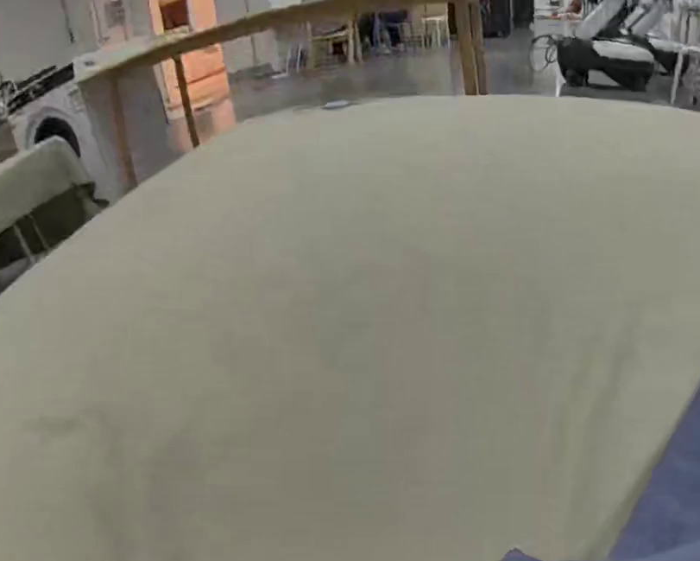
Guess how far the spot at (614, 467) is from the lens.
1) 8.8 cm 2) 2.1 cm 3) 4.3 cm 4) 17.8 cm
4

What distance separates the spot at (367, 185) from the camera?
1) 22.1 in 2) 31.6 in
1

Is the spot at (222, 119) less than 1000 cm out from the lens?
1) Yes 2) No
1

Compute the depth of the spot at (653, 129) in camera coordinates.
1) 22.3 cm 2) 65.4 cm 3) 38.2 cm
2

